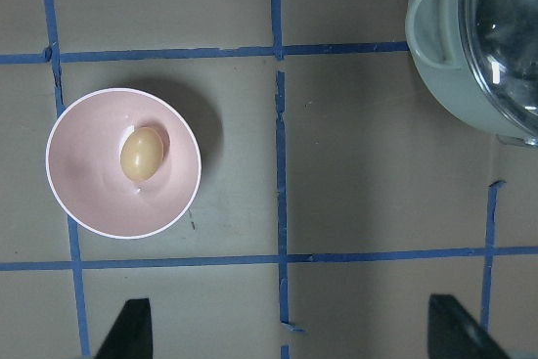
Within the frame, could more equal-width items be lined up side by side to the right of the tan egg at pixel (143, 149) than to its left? Yes.
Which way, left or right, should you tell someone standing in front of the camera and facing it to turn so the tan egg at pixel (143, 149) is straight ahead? Right.
